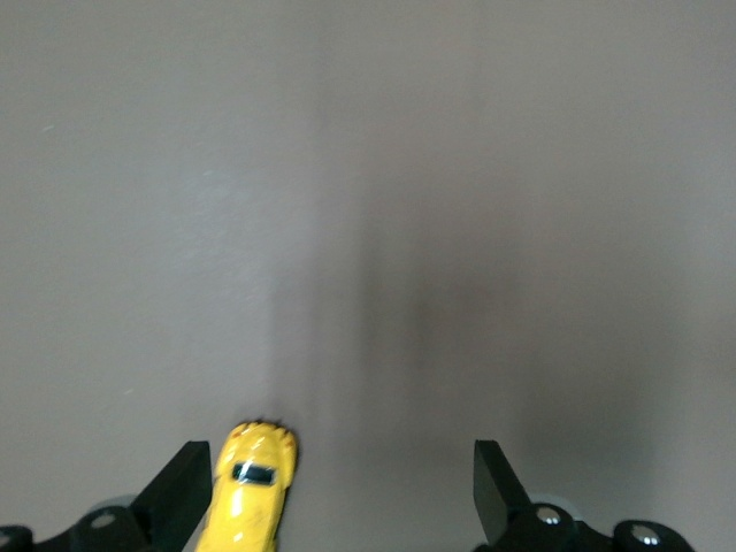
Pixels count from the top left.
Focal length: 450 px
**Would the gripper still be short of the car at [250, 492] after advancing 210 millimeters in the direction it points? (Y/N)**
N

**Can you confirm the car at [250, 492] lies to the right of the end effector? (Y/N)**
N

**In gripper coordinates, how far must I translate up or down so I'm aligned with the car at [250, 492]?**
down by 70 millimeters

